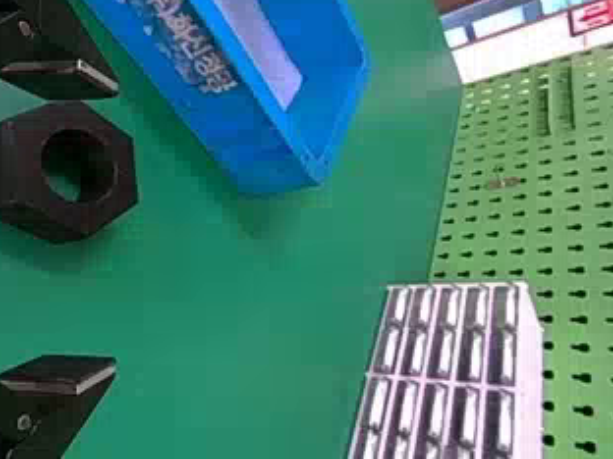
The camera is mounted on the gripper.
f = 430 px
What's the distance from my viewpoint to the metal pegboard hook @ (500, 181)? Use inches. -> The depth is 38.9 inches.
